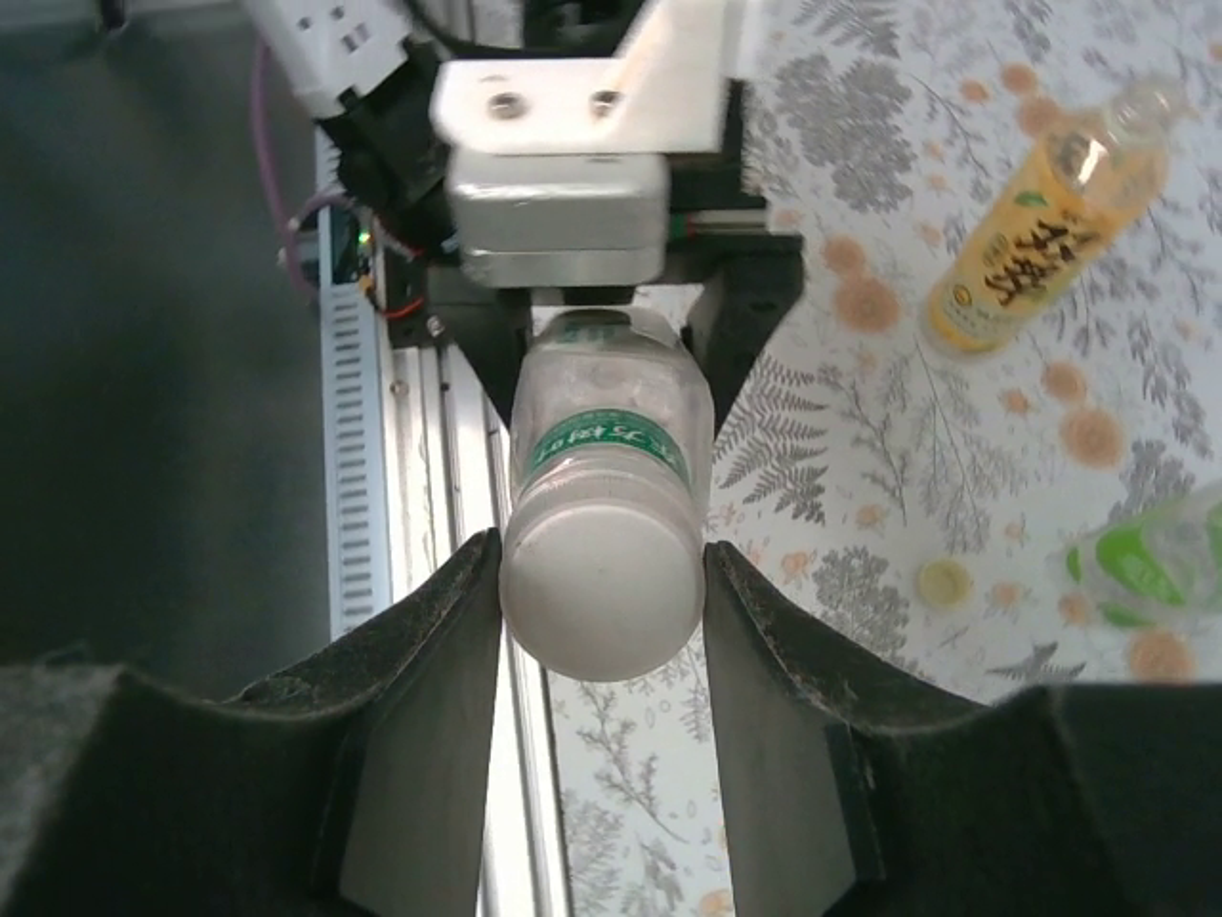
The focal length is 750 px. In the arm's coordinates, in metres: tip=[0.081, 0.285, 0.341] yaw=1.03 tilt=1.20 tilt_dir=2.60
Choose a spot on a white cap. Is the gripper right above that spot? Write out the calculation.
White cap: at (596, 612)
Where the gripper would land: (605, 552)
Gap right in the image ≈ -0.001 m
Gap up in the image ≈ -0.014 m
Image right, in the arm's axes = (cos(yaw), sin(yaw)) = (cos(1.03), sin(1.03)) = (0.515, 0.857)
Image up, in the arm's axes = (-sin(yaw), cos(yaw)) = (-0.857, 0.515)
Move = gap right × image right + gap up × image up = -0.001 × (0.515, 0.857) + (-0.014) × (-0.857, 0.515) = (0.011, -0.008) m
Target = tip + move = (0.081, 0.285) + (0.011, -0.008) = (0.092, 0.277) m
Distance to move = √(0.011² + (-0.008)²) = 0.014 m
Lined up (within 0.02 m)? 0.014 < 0.02, so yes
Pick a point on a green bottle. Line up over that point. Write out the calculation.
Green bottle: at (1146, 562)
Where the gripper would land: (605, 552)
Gap right in the image ≈ 0.271 m
Gap up in the image ≈ 0.042 m
Image right, in the arm's axes = (cos(yaw), sin(yaw)) = (cos(1.03), sin(1.03)) = (0.515, 0.857)
Image up, in the arm's axes = (-sin(yaw), cos(yaw)) = (-0.857, 0.515)
Move = gap right × image right + gap up × image up = 0.271 × (0.515, 0.857) + 0.042 × (-0.857, 0.515) = (0.104, 0.254) m
Target = tip + move = (0.081, 0.285) + (0.104, 0.254) = (0.185, 0.539) m
Distance to move = √(0.104² + 0.254²) = 0.274 m
Lined up already (within 0.02 m)? 0.274 ≥ 0.02, so no
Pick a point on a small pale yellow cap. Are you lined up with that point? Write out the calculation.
Small pale yellow cap: at (940, 579)
Where the gripper would land: (605, 552)
Gap right in the image ≈ 0.202 m
Gap up in the image ≈ 0.049 m (as if seen from straight overhead; perspective puts the point's pixel below the landing spot)
Image right, in the arm's axes = (cos(yaw), sin(yaw)) = (cos(1.03), sin(1.03)) = (0.515, 0.857)
Image up, in the arm's axes = (-sin(yaw), cos(yaw)) = (-0.857, 0.515)
Move = gap right × image right + gap up × image up = 0.202 × (0.515, 0.857) + 0.049 × (-0.857, 0.515) = (0.062, 0.198) m
Target = tip + move = (0.081, 0.285) + (0.062, 0.198) = (0.143, 0.483) m
Distance to move = √(0.062² + 0.198²) = 0.207 m
Lined up (within 0.02 m)? 0.207 ≥ 0.02, so no
